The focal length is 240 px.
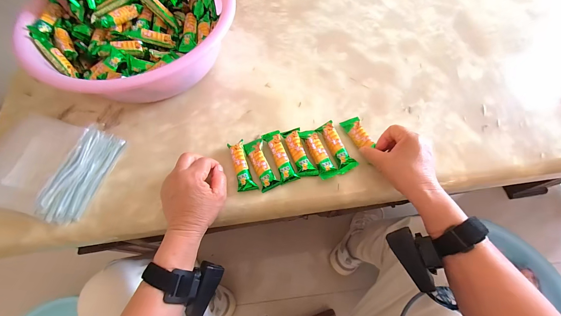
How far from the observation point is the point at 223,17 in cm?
39.9

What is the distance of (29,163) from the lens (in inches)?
15.48

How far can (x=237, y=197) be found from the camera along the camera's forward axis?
1.209 ft

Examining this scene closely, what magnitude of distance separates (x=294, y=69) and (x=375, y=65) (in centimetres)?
16.1

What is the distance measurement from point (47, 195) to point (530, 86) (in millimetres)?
814

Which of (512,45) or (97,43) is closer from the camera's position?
(97,43)

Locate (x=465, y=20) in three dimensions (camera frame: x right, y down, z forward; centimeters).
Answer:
(41.0, -30.4, 54.2)

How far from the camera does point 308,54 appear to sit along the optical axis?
50.3cm

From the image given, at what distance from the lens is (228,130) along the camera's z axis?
16.72 inches

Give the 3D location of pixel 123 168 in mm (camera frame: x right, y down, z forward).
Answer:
(-252, 16, 393)

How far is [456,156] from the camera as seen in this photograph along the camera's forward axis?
400mm

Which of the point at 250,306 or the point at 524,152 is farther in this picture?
the point at 250,306

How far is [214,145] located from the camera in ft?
1.35

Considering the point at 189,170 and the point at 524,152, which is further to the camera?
the point at 524,152

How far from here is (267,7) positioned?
0.57 m

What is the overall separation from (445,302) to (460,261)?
2.41 inches

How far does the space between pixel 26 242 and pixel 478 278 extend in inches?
22.68

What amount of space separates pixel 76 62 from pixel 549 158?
0.81m

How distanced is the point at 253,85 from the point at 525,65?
54.5 centimetres

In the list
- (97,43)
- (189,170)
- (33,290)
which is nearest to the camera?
(189,170)

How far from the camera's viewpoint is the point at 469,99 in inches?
17.93

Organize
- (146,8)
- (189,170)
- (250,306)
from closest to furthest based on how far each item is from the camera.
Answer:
(189,170) < (146,8) < (250,306)

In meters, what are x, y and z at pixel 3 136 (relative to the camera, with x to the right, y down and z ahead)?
(-0.446, -0.035, 0.394)
